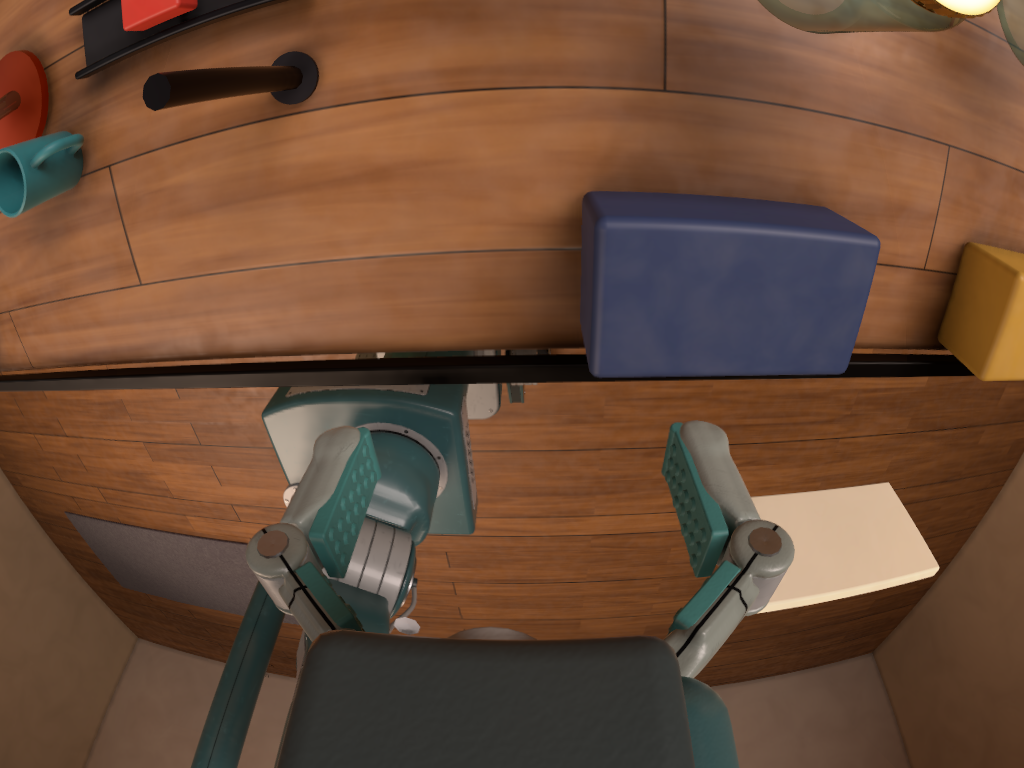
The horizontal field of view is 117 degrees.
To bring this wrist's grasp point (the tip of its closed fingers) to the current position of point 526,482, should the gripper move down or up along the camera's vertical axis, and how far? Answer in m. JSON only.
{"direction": "down", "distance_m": 0.353}

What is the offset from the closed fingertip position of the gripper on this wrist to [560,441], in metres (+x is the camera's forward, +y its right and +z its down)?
(1.623, 0.167, 0.185)

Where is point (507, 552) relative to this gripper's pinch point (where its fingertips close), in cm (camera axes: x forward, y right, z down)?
(198.5, -2.1, 71.7)

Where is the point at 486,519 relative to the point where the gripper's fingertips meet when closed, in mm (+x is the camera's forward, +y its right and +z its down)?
(1865, -105, 533)

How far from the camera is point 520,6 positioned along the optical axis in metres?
0.290

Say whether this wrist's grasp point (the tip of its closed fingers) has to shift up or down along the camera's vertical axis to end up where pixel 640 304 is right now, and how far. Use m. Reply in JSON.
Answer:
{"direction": "up", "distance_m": 0.068}

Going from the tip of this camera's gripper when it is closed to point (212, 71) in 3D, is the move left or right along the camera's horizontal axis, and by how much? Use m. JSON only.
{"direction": "left", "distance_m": 0.169}

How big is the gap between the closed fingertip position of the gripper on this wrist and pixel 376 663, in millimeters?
86

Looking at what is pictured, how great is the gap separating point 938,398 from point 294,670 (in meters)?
4.302

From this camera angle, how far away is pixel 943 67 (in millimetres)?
267

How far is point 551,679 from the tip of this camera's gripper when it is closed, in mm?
86

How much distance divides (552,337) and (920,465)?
93.06 inches

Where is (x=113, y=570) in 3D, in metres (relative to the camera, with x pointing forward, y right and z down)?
(2.568, -2.784, 1.303)

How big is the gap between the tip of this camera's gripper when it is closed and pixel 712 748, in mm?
83

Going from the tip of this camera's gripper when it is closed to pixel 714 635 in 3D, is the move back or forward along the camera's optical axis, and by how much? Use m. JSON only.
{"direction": "back", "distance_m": 0.049}

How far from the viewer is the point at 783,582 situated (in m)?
0.375

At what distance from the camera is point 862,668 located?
2.898 m

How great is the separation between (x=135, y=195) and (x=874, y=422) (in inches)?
89.25

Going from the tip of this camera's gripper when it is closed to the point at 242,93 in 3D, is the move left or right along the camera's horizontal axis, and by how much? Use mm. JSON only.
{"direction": "left", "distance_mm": 171}

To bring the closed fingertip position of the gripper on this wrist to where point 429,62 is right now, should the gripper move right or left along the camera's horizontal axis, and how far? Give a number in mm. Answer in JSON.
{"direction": "left", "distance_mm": 62}
